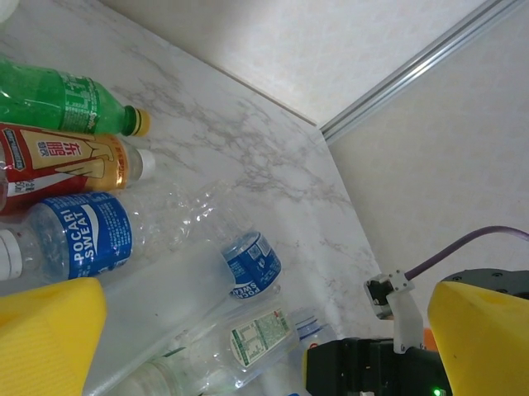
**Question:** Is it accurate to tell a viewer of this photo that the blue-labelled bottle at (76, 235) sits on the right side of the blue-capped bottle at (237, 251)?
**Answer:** No

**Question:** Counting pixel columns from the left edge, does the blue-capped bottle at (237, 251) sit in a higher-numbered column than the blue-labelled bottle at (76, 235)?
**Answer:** Yes

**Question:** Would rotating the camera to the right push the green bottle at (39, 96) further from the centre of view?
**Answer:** Yes

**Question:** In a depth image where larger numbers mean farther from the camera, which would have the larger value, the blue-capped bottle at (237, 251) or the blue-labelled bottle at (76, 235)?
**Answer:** The blue-capped bottle

